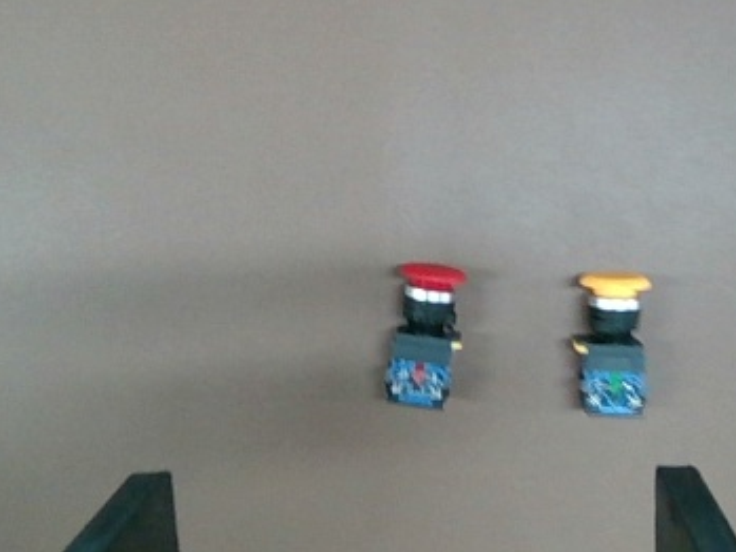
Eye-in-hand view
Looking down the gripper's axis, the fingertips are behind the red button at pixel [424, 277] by 287mm.
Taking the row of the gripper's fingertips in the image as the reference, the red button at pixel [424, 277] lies above it.
